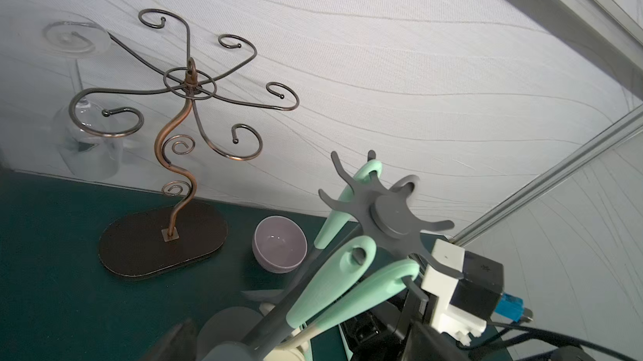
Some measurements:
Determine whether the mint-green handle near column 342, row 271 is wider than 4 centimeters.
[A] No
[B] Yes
[A] No

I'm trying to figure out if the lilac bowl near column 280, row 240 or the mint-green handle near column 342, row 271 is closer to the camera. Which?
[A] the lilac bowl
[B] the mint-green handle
[B] the mint-green handle

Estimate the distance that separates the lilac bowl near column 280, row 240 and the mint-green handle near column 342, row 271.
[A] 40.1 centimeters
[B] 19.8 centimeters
[A] 40.1 centimeters

